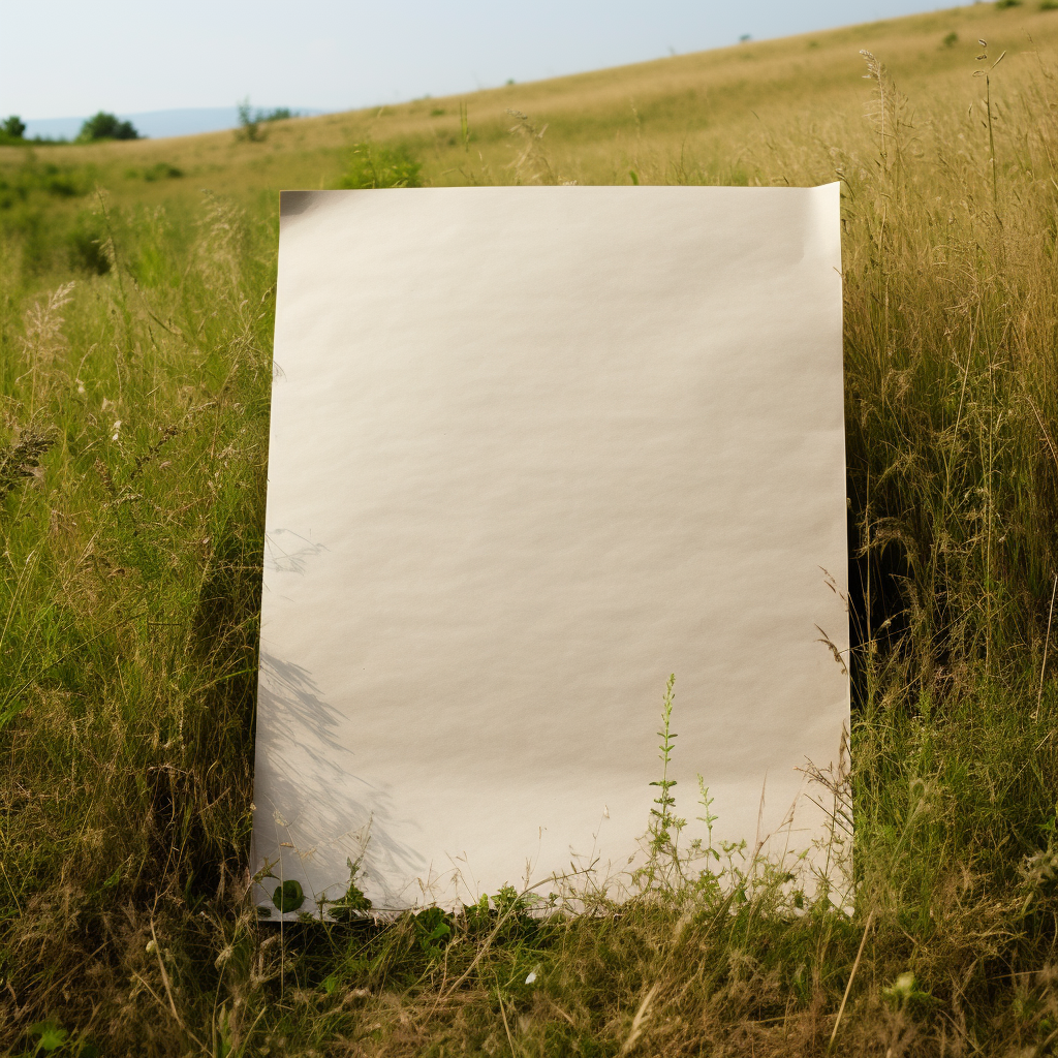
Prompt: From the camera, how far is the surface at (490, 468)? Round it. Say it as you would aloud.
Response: One hundred twenty-six centimetres

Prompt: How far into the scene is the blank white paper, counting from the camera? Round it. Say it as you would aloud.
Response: One hundred twenty-five centimetres

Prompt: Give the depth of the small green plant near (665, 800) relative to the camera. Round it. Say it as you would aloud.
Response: One hundred thirteen centimetres

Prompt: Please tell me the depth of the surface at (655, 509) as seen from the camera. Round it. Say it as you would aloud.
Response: One hundred twenty-five centimetres

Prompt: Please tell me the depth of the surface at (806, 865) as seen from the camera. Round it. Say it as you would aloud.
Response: One hundred nineteen centimetres

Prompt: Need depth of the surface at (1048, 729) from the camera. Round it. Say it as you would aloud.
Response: One hundred nineteen centimetres

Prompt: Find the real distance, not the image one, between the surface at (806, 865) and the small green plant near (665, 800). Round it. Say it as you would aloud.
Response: Twenty centimetres

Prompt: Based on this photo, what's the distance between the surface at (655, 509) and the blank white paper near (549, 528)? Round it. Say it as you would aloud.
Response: Thirteen centimetres

